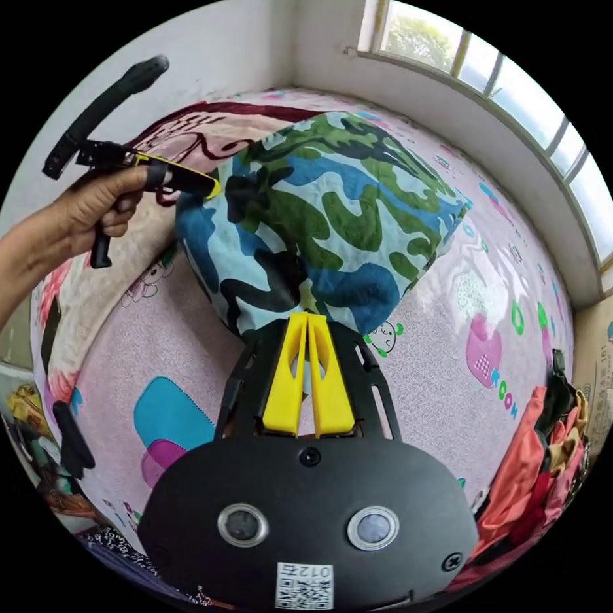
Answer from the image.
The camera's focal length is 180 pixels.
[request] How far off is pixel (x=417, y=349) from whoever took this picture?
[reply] The camera is 234mm from pixel (x=417, y=349).
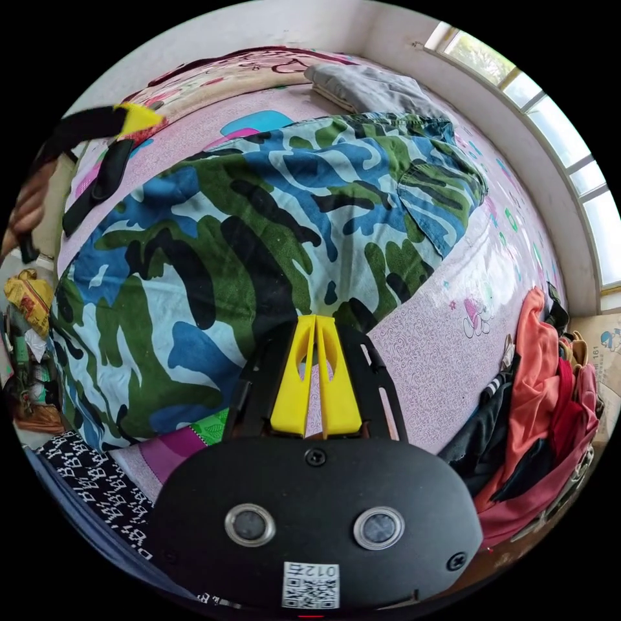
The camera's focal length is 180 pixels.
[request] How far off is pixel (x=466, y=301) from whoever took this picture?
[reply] The camera is 283mm from pixel (x=466, y=301).
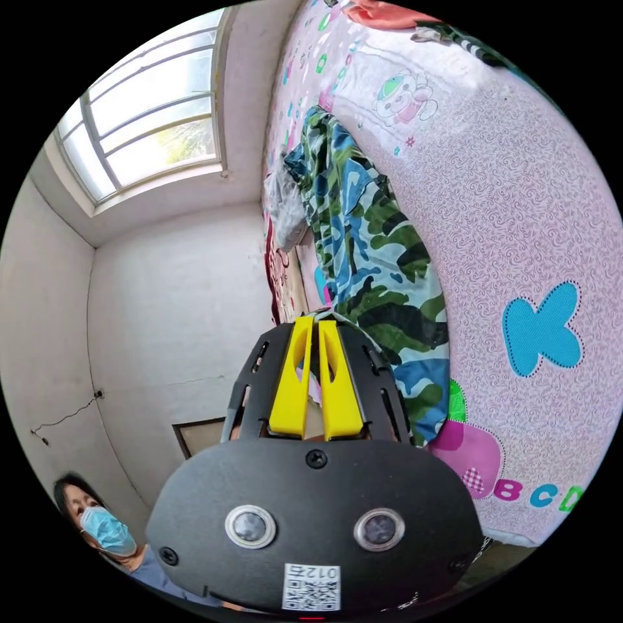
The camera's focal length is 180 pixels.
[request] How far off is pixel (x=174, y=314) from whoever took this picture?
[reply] The camera is 1882mm from pixel (x=174, y=314).
